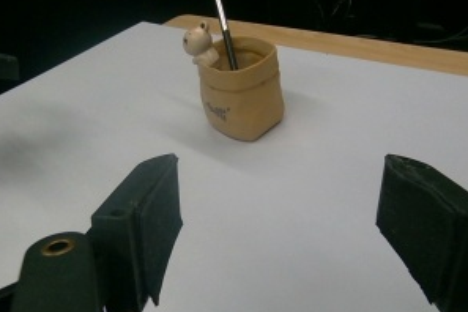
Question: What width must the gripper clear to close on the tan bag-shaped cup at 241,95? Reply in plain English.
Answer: I'd say 0.075 metres.

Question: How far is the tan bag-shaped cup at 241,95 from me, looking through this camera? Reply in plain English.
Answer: 0.298 metres from the camera.

